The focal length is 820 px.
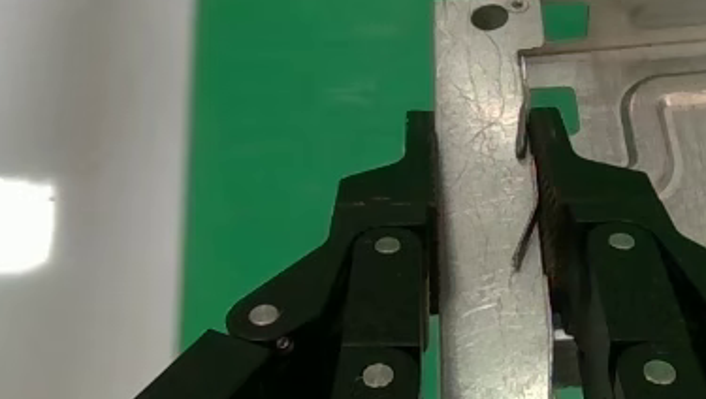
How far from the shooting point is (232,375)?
0.331 ft

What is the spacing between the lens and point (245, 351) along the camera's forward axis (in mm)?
104

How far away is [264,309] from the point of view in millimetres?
111

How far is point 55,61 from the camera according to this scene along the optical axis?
450mm

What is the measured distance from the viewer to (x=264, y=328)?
4.24 inches
